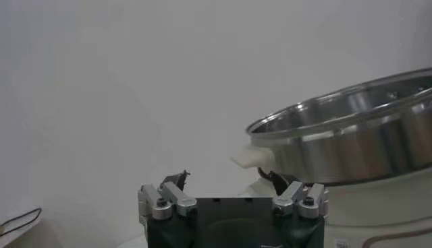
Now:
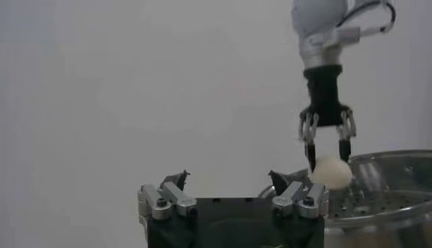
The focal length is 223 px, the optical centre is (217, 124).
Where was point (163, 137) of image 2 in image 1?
[147, 82]
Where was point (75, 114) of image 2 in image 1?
[48, 59]
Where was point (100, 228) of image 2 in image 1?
[90, 177]
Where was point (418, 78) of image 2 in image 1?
[409, 15]
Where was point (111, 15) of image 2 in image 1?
out of view
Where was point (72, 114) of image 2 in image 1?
[45, 59]
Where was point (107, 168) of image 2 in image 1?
[91, 116]
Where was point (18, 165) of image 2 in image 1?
out of view
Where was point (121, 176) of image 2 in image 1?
[106, 124]
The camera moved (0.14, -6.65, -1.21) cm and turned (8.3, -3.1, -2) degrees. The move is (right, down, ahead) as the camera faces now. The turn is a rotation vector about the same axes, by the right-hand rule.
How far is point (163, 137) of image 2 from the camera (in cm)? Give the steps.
Match in image 1: (147, 82)
Lens distortion: small
Corrected for the turn = (147, 82) rotated by (-8.3, 3.1, 2) degrees = (162, 113)
Disparity in y = 113 − 137 = -24 px
Pixels from centre = 113 − 124 = -11 px
Depth = (focal length × move down − pixels from centre × move ahead) ÷ disparity = (223 × (-6.65) − (-11) × (-1.21)) ÷ (-24) = (-1482.95 − 13.31) ÷ (-24) = -1496.26 ÷ (-24) = 62.3 cm
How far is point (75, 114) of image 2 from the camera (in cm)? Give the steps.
Match in image 1: (48, 59)
Lens distortion: small
Corrected for the turn = (48, 59) rotated by (-8.3, 3.1, 2) degrees = (73, 89)
Disparity in y = 89 − 114 = -25 px
Pixels from centre = 89 − 124 = -35 px
Depth = (focal length × move down − pixels from centre × move ahead) ÷ disparity = (223 × (-6.65) − (-35) × (-1.21)) ÷ (-25) = (-1482.95 − 42.35) ÷ (-25) = -1525.3 ÷ (-25) = 61.0 cm
